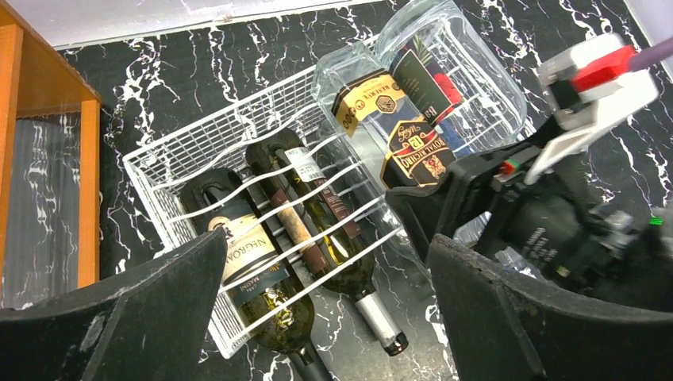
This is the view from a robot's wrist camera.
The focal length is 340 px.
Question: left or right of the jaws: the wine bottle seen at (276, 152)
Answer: Left.

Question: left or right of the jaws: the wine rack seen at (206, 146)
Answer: Left.

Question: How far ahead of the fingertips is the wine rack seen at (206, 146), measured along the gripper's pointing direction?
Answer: Around 27.6 centimeters.

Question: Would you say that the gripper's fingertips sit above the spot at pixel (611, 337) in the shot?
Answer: Yes.

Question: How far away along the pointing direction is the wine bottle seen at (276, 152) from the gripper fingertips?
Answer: Around 21.3 centimeters.

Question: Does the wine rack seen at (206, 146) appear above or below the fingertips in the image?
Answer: Above.

